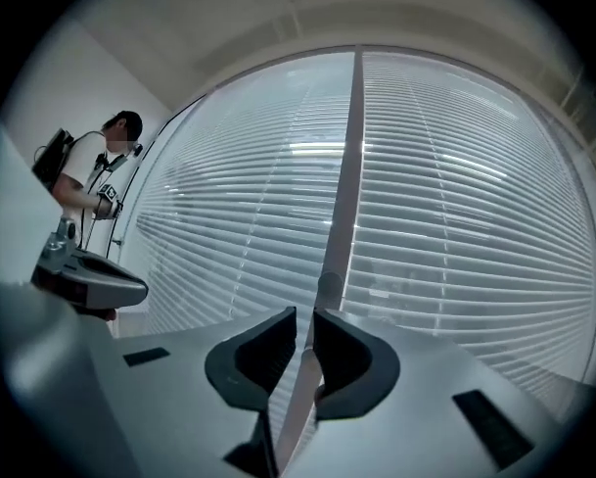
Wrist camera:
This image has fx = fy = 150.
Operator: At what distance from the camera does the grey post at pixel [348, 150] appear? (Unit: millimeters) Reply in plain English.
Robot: That's 238 mm.
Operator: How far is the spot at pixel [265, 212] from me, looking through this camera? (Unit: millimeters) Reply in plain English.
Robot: Close to 262 mm.
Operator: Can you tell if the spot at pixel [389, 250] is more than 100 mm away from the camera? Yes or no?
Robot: yes
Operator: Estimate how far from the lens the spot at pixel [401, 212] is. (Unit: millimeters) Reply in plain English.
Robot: That's 180 mm.
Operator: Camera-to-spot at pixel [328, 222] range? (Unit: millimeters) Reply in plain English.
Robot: 217 mm.
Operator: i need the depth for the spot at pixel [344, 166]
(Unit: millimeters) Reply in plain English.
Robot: Roughly 233 mm.
